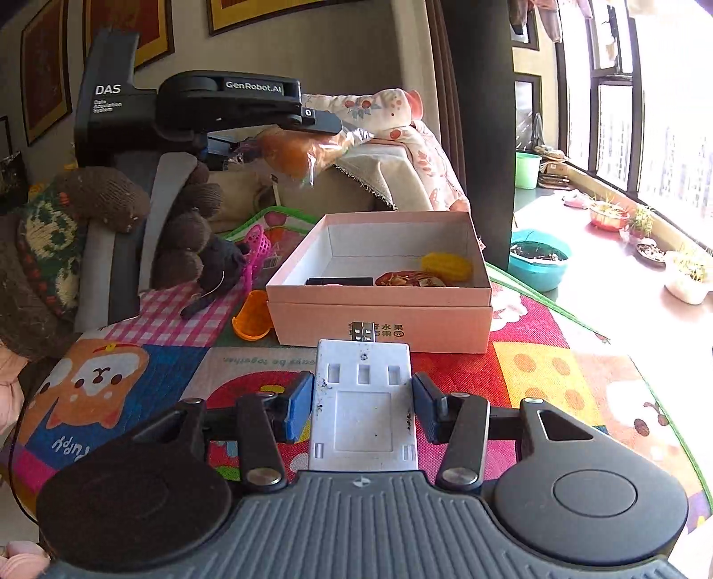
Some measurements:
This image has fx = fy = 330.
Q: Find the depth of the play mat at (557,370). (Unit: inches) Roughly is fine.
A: About 10 inches.
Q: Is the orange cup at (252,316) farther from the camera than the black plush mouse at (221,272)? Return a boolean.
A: false
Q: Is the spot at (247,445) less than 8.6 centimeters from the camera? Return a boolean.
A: true
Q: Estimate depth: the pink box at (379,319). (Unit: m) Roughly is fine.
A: 0.28 meters, roughly.
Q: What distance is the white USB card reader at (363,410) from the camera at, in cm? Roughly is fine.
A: The white USB card reader at (363,410) sits about 11 centimeters away.
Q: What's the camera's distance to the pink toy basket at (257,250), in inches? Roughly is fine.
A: 17 inches from the camera.
